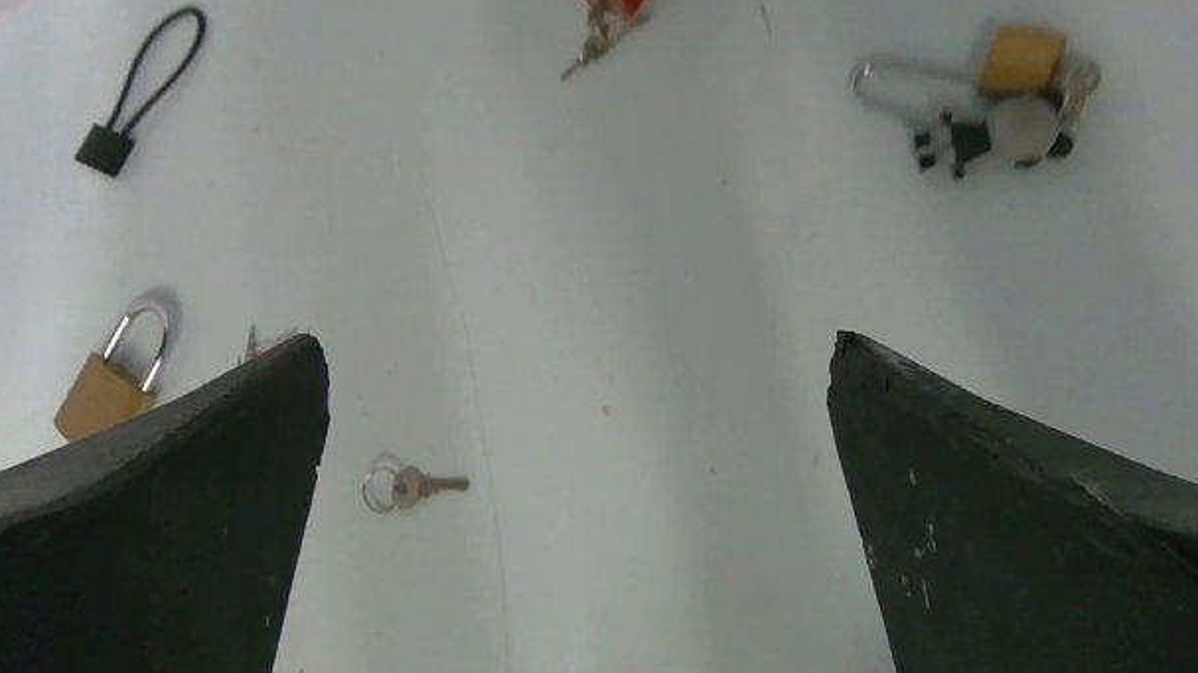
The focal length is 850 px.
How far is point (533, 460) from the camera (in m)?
0.401
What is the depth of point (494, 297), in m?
0.438
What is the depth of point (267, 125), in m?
0.554
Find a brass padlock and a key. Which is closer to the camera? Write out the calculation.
Brass padlock: at (105, 397), depth ≈ 51.8 cm
Key: at (415, 486), depth ≈ 42.3 cm
Compare the depths: 42.3 < 51.8
Answer: key
